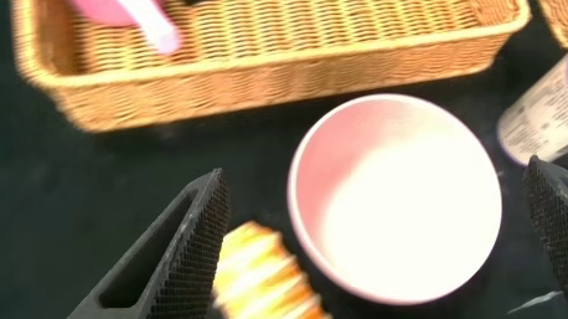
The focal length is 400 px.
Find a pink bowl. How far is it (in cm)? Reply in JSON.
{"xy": [396, 202], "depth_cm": 34.8}
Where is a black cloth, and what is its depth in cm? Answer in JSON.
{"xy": [62, 191], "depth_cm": 31.1}
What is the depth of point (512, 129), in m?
0.36
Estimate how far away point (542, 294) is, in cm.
34.4
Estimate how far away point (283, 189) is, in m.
0.34
